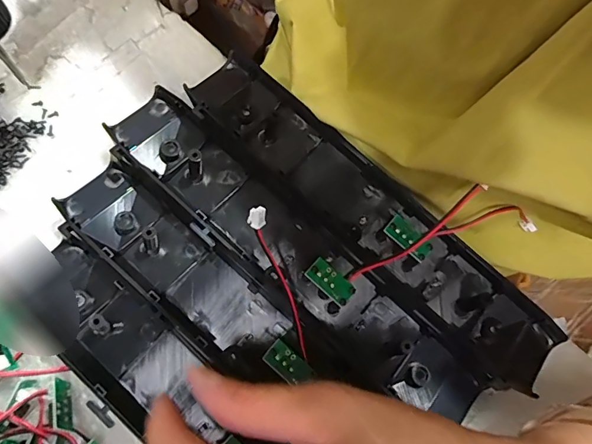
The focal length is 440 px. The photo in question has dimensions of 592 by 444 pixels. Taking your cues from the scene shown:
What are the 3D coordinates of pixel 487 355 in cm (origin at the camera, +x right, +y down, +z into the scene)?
(11.6, 8.1, 26.4)

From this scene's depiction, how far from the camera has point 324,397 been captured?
15.3 cm

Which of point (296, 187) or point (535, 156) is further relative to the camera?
point (296, 187)

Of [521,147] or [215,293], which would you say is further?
[215,293]

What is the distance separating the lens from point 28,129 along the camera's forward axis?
28.5 cm

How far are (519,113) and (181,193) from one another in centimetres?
20.0

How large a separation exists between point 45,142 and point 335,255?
20.3cm

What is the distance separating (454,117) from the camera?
0.653 ft

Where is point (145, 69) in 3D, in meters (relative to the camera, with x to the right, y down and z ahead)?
(-0.102, -0.104, 0.298)

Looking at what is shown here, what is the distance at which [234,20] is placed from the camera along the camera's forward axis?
1.05m

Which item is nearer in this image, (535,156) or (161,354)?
(535,156)

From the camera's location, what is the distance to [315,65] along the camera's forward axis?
0.977 ft

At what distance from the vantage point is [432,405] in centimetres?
25.3

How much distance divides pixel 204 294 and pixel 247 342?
4.0 cm

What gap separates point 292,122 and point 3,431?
0.24 m

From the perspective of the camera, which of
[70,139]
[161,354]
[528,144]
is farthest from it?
[70,139]

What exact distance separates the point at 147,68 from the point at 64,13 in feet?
0.23

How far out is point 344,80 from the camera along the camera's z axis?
0.946ft

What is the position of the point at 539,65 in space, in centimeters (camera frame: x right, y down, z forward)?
(8.0, -5.1, 14.3)

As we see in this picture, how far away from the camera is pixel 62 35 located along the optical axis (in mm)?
298

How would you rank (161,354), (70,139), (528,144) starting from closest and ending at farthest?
(528,144) < (161,354) < (70,139)

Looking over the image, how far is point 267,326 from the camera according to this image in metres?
0.27

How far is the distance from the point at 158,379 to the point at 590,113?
0.815 ft
